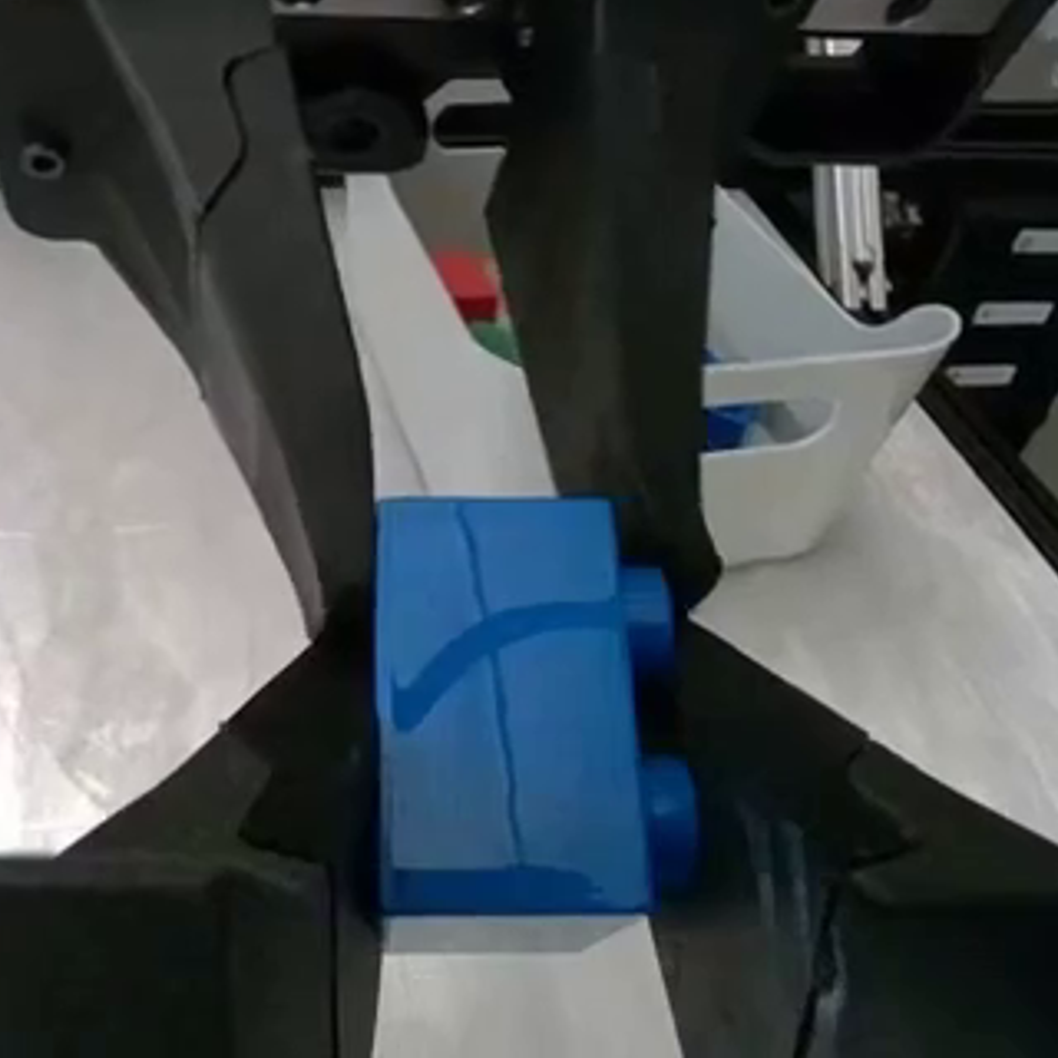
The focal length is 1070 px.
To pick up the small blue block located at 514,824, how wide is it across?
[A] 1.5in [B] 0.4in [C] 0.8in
C
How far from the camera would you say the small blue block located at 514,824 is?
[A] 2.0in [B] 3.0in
B
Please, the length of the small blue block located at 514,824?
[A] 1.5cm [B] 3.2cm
B
